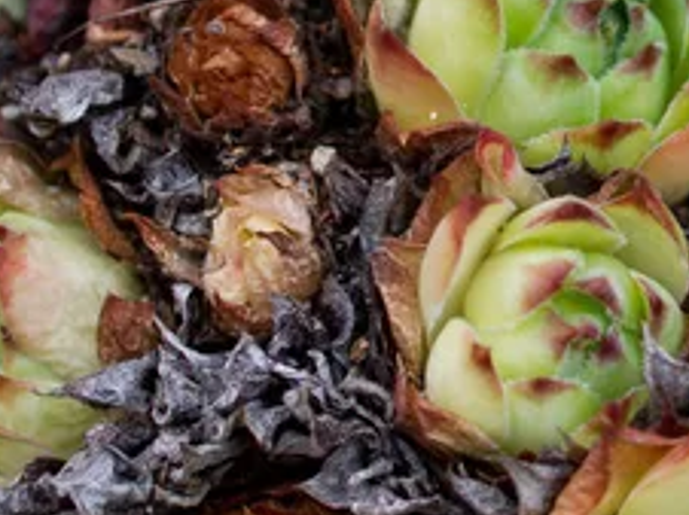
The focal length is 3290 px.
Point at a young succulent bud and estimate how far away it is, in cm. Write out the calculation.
Pixel: (535, 303)
Opposite edges: (419, 425), (650, 187)
Span in pixels = √((650 - 419)² + (425 - 187)²) = 332 px
Actual span ≈ 3.7 cm
Distance from the camera = focal length · actual span / span in pixels = 3290 · 3.7 / 332 = 36.7 cm
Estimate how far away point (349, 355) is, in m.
0.376
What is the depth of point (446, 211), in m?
0.376
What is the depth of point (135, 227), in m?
0.389
